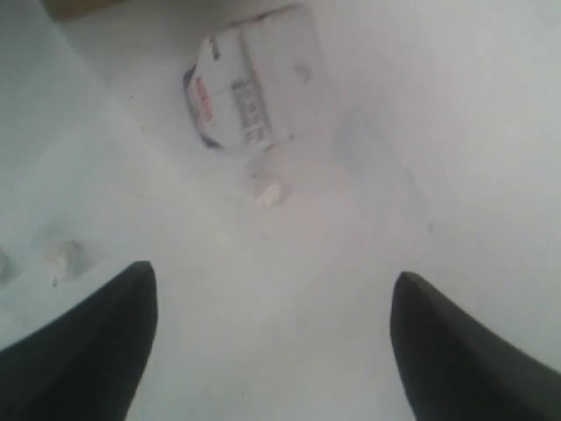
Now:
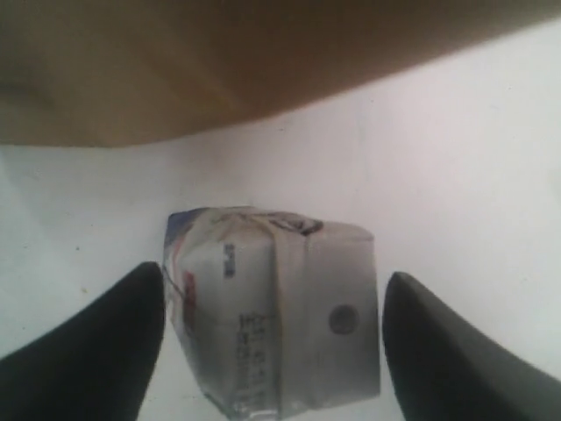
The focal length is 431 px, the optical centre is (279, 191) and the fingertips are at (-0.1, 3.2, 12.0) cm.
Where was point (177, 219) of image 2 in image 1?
[193, 71]
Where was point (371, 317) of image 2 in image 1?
[321, 66]
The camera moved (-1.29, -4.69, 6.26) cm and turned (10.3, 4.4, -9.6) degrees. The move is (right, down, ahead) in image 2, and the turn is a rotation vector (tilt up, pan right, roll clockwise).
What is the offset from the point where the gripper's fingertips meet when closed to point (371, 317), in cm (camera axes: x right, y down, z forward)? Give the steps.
Match in image 1: (321, 66)
Lens distortion: small
With the camera's turn undone = (321, 66) rotated by (-10.3, -4.4, 9.6) degrees = (300, 152)
Disparity in y = 152 - 317 = -165 px
Pixels from centre = 152 - 191 = -39 px
Depth = (focal length × move down - pixels from centre × move ahead) / disparity = (431 × (-4.69) - (-39) × 6.26) / (-165) = (-2021.39 - (-244.14)) / (-165) = -1777.25 / (-165) = 10.8 cm
Right of the camera = (x - centre x) × depth / focal length = (371 - 279) × 10.8 / 431 = 2.3 cm
Down from the camera = (y - centre y) × depth / focal length = (317 - 191) × 10.8 / 431 = 3.2 cm
From the fingertips = (right, down, depth) - fingertips = (2.3, 3.2, 10.8) - (-0.1, 3.2, 12.0) = (2.4, 0.0, -1.2) cm
Between the fingers? maybe
